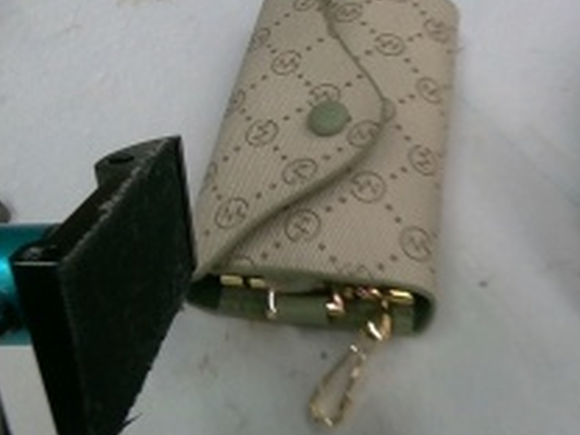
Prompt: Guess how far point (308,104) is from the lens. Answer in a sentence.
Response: It's roughly 155 mm from the lens.

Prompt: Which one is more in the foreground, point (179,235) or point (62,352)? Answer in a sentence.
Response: Point (62,352) is in front.

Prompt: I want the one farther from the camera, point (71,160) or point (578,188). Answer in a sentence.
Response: Point (71,160) lies farther out.

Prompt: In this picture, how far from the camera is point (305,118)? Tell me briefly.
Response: Close to 153 mm.

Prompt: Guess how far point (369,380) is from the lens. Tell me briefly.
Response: Somewhere near 147 mm.

